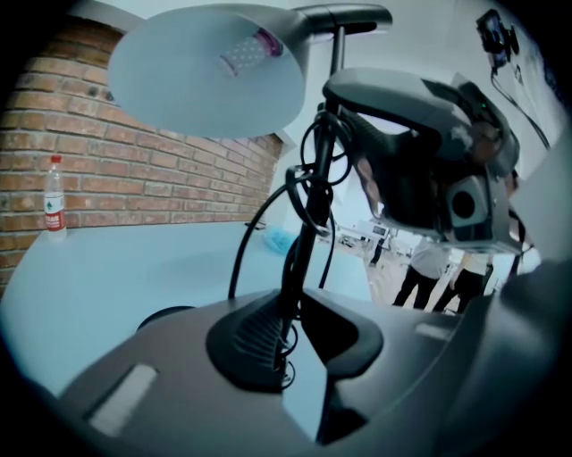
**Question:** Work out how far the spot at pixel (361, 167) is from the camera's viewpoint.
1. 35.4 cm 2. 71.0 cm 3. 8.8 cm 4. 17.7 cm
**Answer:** 3. 8.8 cm

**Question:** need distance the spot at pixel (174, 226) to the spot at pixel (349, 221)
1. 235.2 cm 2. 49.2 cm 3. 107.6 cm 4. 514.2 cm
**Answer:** 4. 514.2 cm

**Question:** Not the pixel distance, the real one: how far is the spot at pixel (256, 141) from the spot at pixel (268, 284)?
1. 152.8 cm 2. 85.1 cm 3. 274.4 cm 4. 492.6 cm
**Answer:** 2. 85.1 cm

